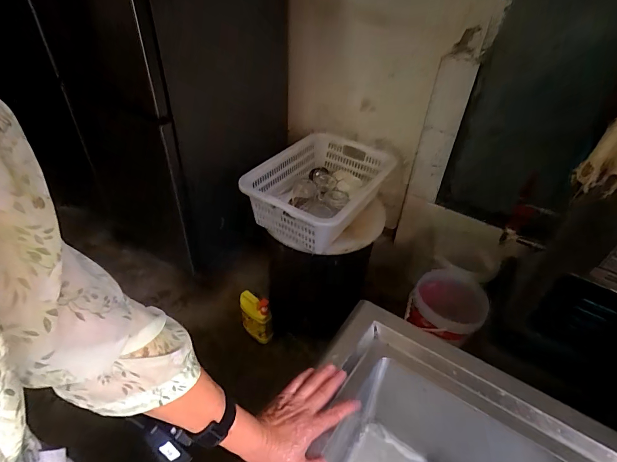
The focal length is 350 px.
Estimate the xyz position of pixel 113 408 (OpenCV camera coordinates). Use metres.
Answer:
(-0.177, 0.161, 0.321)

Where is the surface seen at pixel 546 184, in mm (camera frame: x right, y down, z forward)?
(825, -160, 1225)

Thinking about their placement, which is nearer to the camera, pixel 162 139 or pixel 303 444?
pixel 303 444

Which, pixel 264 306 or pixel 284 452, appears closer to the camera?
pixel 284 452

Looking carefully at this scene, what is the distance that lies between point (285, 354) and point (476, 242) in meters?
0.88

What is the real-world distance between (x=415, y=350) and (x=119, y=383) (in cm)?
47.4

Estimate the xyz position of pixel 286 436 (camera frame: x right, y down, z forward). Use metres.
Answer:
(-0.029, 0.271, 0.467)

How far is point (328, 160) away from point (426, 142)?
1.282 feet

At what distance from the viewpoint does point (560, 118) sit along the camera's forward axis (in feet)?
3.56

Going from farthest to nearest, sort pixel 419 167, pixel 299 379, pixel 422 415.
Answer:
1. pixel 419 167
2. pixel 422 415
3. pixel 299 379

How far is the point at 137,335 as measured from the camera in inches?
12.22

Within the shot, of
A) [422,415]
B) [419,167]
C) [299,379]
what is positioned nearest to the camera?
[299,379]

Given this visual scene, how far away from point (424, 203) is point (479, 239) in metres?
0.28

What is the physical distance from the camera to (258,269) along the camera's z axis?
149.0 cm

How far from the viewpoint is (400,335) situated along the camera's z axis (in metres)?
0.64

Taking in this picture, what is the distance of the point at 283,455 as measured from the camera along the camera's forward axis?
453mm

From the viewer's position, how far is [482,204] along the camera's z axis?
1.38m

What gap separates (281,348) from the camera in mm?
1449

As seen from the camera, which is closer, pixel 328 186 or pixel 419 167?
pixel 328 186

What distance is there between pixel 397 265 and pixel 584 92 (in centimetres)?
94.8

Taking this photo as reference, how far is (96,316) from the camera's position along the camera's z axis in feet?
0.88

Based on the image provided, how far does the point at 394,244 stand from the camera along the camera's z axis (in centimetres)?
174.3

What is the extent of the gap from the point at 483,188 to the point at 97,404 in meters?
1.39
